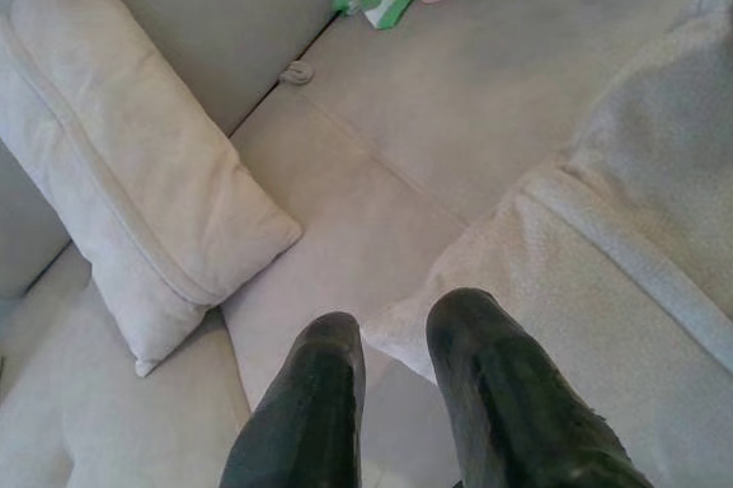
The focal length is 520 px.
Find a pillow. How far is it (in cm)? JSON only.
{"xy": [153, 195], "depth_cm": 58.9}
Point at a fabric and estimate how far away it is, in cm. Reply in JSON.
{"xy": [90, 470], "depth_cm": 64.5}
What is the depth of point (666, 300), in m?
0.254
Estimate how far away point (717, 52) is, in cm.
24.8
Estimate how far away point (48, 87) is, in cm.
64.3
